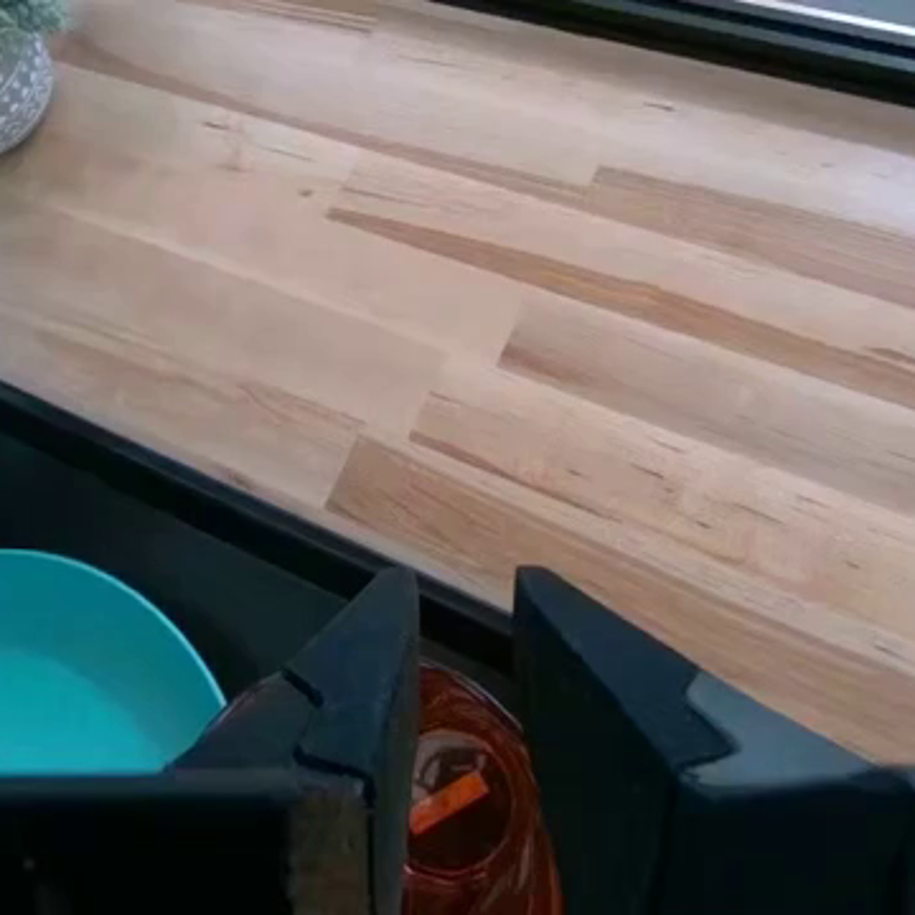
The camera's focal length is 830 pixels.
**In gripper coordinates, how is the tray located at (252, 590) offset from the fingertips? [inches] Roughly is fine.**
3 inches left, 5 inches down and 9 inches forward

